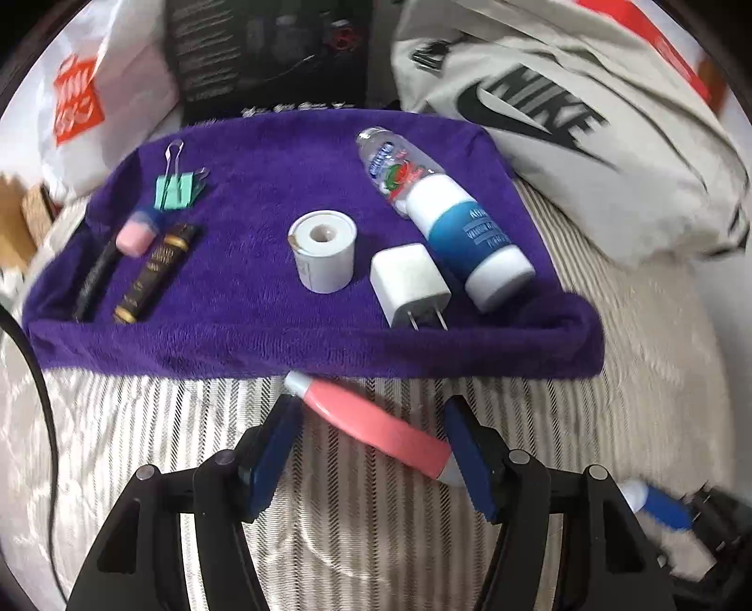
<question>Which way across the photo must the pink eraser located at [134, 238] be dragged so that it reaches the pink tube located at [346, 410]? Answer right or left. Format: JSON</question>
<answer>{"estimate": "right"}</answer>
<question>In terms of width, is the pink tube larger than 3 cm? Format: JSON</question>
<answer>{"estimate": false}</answer>
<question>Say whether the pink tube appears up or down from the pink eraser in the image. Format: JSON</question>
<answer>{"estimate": "down"}</answer>
